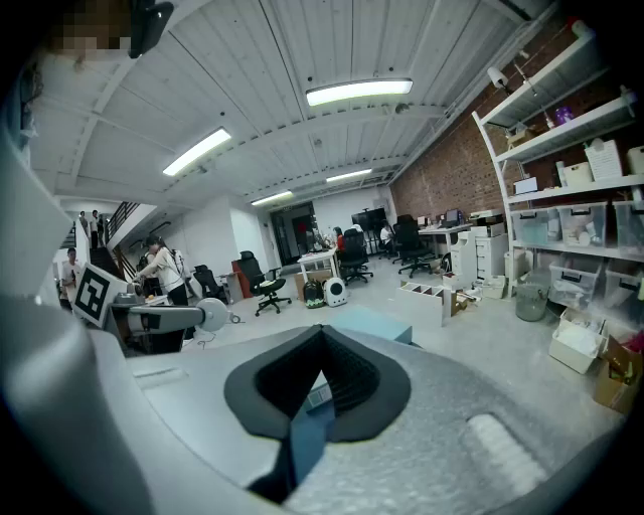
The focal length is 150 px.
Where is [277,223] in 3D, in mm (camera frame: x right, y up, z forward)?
(-1387, 878, 4565)

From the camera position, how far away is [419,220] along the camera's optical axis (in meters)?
3.352

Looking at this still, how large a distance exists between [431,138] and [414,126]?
415 mm

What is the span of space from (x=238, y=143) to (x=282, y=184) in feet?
6.601

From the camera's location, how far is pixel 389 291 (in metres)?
2.201

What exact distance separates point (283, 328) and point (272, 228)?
3.427 metres

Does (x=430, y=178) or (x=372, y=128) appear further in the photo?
(x=430, y=178)

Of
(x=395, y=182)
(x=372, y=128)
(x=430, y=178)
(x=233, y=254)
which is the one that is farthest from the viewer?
(x=395, y=182)

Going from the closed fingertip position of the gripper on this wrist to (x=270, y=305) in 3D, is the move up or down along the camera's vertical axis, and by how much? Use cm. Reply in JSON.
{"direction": "down", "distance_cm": 96.3}

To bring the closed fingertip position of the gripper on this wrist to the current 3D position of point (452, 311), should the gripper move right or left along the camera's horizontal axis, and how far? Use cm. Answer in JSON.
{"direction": "right", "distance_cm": 127.8}

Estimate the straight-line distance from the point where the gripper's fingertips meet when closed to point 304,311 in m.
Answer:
2.300

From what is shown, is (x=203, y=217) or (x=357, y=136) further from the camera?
(x=203, y=217)

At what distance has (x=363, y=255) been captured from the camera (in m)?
3.085

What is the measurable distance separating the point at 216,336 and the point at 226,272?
2128 millimetres

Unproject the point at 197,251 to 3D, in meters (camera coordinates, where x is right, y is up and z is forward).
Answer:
(-3.498, 0.004, 3.595)

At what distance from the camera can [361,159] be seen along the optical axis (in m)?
3.534

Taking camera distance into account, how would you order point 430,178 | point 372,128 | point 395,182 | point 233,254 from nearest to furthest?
point 372,128 → point 430,178 → point 233,254 → point 395,182

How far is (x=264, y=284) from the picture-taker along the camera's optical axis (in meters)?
2.531

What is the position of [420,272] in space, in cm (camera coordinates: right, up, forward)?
(184.3, -37.6, 256.7)

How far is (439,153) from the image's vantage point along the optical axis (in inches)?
88.66

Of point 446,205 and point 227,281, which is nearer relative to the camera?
point 446,205

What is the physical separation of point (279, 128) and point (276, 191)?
2.217 metres

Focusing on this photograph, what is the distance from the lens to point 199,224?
11.839 ft

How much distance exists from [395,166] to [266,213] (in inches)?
171.15

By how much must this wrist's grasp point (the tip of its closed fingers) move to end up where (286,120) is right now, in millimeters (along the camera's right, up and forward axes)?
(-537, 2064, 1752)

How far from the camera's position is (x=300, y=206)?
462.3 cm

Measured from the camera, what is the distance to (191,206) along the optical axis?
350.1 centimetres
